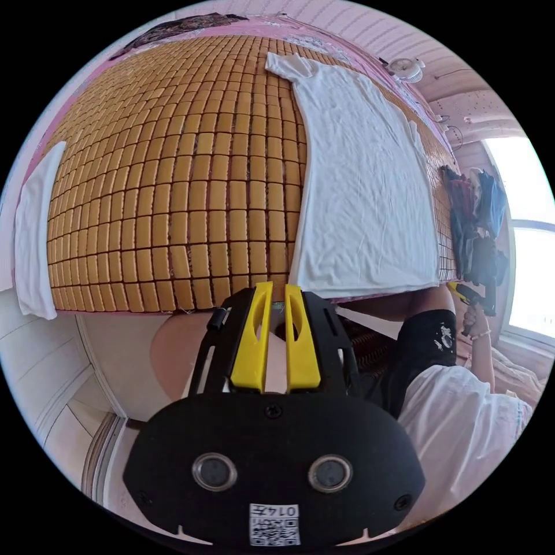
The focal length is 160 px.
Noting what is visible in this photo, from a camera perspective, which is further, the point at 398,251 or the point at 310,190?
the point at 398,251

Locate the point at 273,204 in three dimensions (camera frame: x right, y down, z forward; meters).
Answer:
(-0.009, -0.118, 0.224)

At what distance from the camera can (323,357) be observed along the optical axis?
0.069m

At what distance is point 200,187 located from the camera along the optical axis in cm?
19.0

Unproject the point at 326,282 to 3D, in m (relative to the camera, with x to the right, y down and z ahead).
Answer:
(0.077, -0.003, 0.262)

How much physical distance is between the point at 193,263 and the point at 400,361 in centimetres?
59.1

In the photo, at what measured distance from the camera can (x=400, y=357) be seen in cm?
40.6

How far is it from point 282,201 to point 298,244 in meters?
0.071

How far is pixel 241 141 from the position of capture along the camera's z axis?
195 mm

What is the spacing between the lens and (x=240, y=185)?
20.7 centimetres

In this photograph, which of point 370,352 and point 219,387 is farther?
point 370,352

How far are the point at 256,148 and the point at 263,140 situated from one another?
24mm

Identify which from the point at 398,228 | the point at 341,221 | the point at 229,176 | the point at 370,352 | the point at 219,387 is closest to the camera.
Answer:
the point at 219,387

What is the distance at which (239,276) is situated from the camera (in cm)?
22.5

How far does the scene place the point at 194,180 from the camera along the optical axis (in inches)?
7.38

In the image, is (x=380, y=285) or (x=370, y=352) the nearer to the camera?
(x=380, y=285)

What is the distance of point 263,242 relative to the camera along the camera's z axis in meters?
0.226

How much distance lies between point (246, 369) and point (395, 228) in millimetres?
416

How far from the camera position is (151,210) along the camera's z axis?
6.83 inches

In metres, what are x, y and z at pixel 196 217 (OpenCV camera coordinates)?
(-0.114, -0.091, 0.196)

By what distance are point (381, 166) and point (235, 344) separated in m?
0.471

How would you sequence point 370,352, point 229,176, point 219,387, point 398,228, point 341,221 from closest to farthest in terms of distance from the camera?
point 219,387 → point 229,176 → point 341,221 → point 398,228 → point 370,352

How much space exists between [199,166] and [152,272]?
0.553ft
